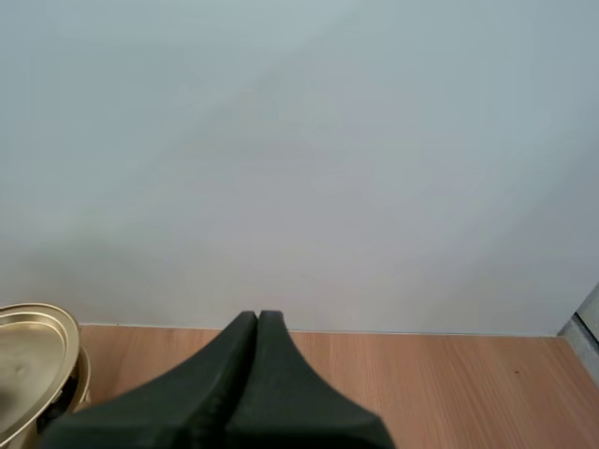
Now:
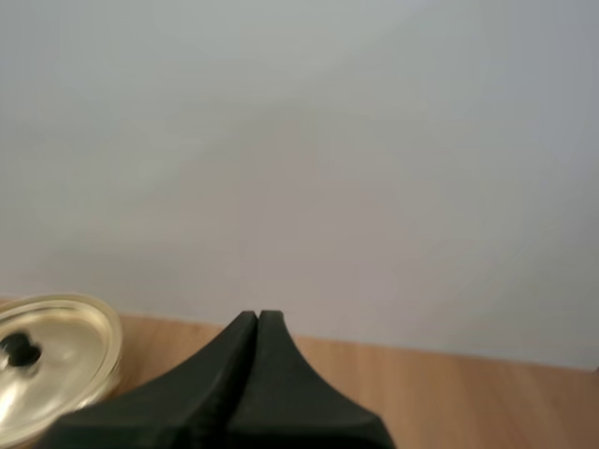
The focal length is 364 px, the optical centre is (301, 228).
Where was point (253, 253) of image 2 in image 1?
[215, 261]
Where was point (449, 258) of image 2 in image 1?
[411, 252]
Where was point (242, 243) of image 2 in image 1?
[203, 253]
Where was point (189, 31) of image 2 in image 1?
[110, 46]
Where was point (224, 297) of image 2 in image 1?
[193, 303]
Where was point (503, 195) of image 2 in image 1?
[458, 191]
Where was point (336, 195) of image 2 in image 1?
[291, 201]
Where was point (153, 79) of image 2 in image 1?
[81, 100]
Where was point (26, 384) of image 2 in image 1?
out of view
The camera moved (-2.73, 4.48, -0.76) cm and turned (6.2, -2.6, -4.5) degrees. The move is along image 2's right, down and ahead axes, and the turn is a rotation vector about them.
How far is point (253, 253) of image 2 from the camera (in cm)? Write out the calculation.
In image 1: (215, 261)
Lens distortion: small
With the camera's turn undone = (215, 261) rotated by (-6.2, 2.6, 4.5) degrees = (227, 294)
Parallax in y = 294 - 253 = 41 px
Pixels from centre = 294 - 228 = 66 px
Depth = (focal length · move down - pixels from centre · move ahead) / parallax = (364 · 4.48 - 66 · (-0.76)) / 41 = (1630.72 - (-50.16)) / 41 = 1680.88 / 41 = 41.0 cm
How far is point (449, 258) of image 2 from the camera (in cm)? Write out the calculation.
In image 1: (411, 252)
Lens distortion: small
With the camera's turn undone = (411, 252) rotated by (-6.2, 2.6, 4.5) degrees = (427, 302)
Parallax in y = 302 - 258 = 44 px
Pixels from centre = 302 - 228 = 74 px
Depth = (focal length · move down - pixels from centre · move ahead) / parallax = (364 · 4.48 - 74 · (-0.76)) / 44 = (1630.72 - (-56.24)) / 44 = 1686.96 / 44 = 38.3 cm
